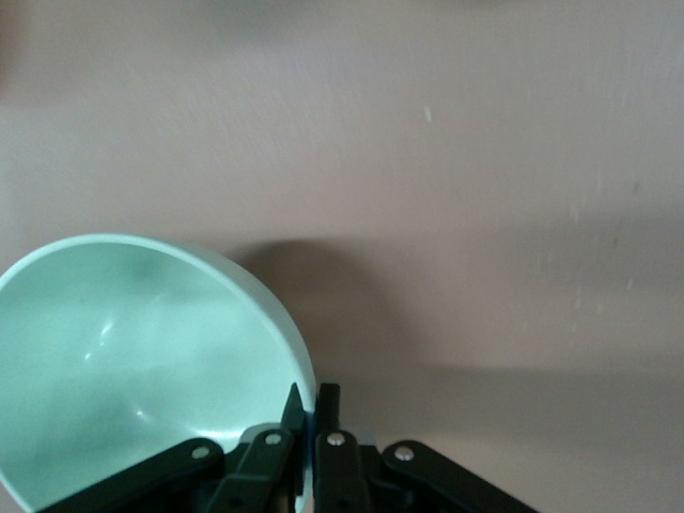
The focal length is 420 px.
Compute the norm of the vector from the surface at x=337, y=121 to the surface at x=611, y=353.
Answer:
152 millimetres
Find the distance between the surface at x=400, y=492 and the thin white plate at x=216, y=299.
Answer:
no thin white plate in this image
depth check: the surface at x=317, y=423 vs the surface at x=138, y=94, which is farther
Answer:
the surface at x=138, y=94
